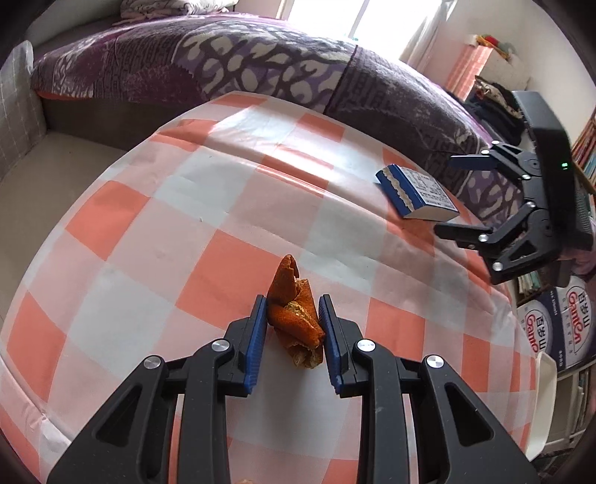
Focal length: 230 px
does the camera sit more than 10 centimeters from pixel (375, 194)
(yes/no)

yes

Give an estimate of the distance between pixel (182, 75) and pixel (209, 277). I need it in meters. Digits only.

0.374

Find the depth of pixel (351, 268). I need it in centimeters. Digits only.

15.5

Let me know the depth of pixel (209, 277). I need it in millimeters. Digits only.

125

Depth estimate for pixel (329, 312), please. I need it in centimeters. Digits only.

10.1

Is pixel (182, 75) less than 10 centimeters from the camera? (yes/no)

no

